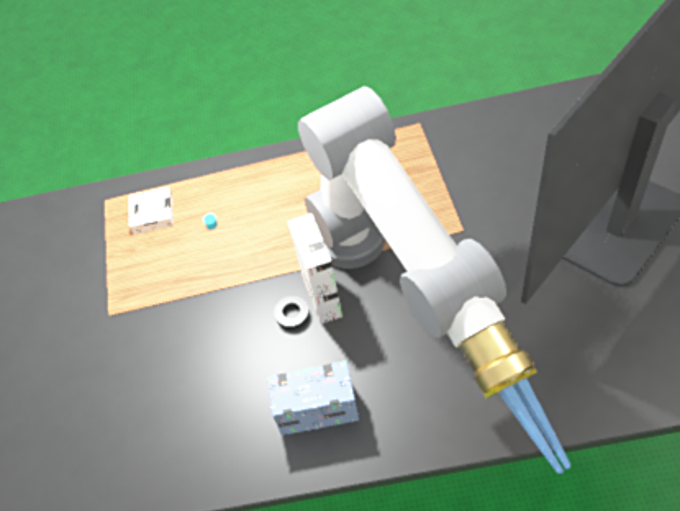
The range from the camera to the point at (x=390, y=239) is 104.1 cm.
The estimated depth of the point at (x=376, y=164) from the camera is 103.2 cm.
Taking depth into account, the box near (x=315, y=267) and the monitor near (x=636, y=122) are 49.6 cm apart.
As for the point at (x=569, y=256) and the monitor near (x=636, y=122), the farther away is the point at (x=569, y=256).
